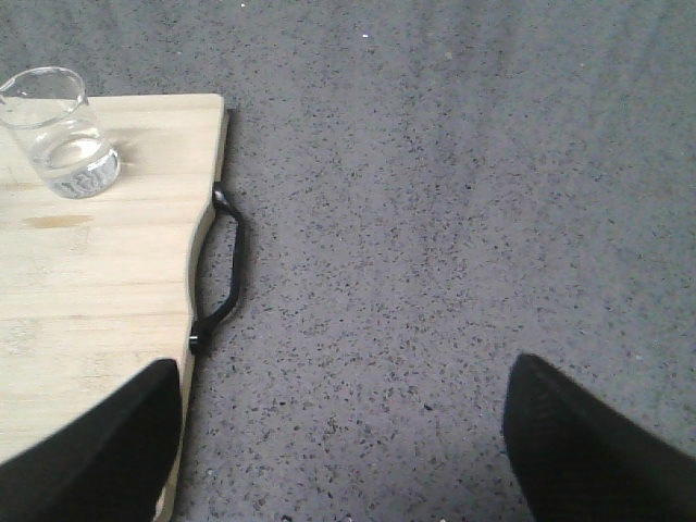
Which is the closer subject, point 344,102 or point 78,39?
point 344,102

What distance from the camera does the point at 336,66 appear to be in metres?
0.43

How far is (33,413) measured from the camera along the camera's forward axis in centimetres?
25.0

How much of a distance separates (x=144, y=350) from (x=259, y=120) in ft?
0.64

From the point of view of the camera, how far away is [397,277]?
12.34 inches

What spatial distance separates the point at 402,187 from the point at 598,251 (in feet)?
0.41

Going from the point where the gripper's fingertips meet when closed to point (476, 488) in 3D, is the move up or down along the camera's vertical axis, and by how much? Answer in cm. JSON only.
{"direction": "down", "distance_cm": 7.9}

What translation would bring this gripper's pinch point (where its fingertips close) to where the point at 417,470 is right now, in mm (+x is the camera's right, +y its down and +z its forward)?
(30, 72, 135)

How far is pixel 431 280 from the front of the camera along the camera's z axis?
12.30 inches

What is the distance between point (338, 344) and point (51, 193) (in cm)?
20.1

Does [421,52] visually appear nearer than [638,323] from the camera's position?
No

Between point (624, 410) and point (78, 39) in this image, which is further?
point (78, 39)

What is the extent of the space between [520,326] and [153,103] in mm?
285

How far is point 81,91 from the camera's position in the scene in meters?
0.30

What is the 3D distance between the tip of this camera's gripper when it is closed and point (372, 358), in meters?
0.17

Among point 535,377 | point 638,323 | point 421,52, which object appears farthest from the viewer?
point 421,52

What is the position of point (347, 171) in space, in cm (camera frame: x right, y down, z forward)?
(-0.3, -5.3, 36.3)

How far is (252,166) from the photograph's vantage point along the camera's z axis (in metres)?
0.37

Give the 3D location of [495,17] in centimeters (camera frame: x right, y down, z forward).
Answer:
(12.5, -20.1, 46.6)

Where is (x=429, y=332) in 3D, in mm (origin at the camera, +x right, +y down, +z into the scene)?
(43, 46, 293)

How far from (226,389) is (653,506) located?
23.5 centimetres

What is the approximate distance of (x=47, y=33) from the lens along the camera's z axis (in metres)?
0.46

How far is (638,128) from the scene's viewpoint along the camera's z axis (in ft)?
1.26

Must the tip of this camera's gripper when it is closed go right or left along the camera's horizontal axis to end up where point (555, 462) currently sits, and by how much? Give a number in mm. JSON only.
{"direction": "right", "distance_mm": 33}

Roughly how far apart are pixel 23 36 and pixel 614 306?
501mm

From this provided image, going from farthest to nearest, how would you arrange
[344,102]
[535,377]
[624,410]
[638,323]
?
1. [344,102]
2. [638,323]
3. [624,410]
4. [535,377]

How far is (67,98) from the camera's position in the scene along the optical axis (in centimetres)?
29.7
